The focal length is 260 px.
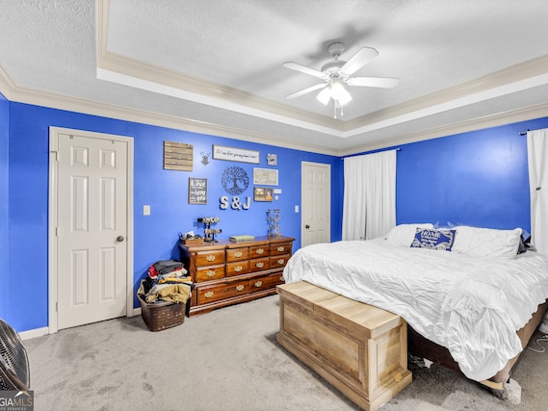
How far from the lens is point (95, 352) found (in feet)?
7.66

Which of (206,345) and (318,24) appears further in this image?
(206,345)

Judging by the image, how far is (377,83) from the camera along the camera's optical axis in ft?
7.46

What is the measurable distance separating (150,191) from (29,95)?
1.41 meters

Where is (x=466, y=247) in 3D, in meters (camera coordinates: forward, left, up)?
(2.91, -2.20, -0.48)

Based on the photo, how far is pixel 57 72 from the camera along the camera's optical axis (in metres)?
2.26

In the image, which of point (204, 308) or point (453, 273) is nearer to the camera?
point (453, 273)

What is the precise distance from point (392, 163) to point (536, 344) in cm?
279

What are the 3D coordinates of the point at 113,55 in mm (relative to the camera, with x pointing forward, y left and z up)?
(2324, 1409, 1320)

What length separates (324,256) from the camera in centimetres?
269

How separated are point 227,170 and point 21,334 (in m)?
2.80

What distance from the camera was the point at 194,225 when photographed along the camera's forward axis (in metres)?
3.60

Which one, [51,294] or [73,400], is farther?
[51,294]

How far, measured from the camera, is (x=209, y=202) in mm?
3718

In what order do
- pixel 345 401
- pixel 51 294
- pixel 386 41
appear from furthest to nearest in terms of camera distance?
pixel 51 294
pixel 386 41
pixel 345 401

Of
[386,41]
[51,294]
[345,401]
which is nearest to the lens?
[345,401]

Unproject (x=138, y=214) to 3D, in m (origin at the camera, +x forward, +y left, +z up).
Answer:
(3.18, 1.63, -0.10)

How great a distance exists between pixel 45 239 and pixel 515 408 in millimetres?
4097

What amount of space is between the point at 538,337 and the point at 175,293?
369cm

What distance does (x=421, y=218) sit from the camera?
3928 mm

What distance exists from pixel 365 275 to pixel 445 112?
229 centimetres

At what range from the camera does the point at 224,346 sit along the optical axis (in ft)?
7.95

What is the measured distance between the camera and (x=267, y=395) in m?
1.81
